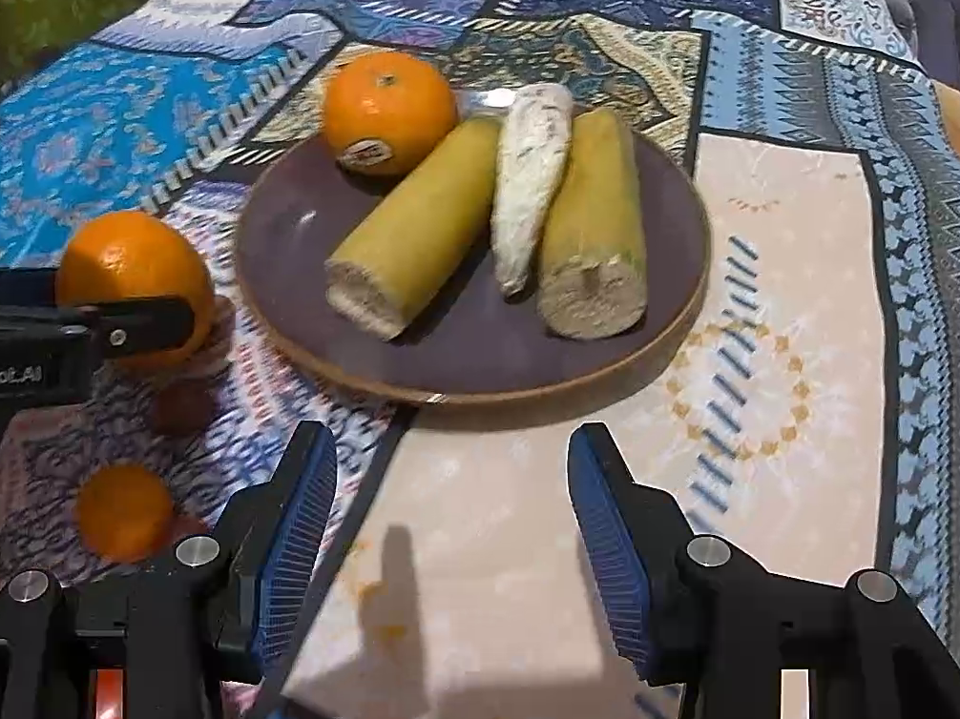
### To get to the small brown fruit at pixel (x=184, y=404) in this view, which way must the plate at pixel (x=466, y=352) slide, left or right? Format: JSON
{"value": "left"}

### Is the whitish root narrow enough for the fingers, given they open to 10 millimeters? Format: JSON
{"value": false}

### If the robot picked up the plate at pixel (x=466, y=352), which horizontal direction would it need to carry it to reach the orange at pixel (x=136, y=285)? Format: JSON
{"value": "left"}

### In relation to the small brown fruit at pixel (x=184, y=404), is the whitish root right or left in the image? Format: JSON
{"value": "right"}

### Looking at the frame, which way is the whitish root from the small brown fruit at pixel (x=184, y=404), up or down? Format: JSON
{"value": "up"}

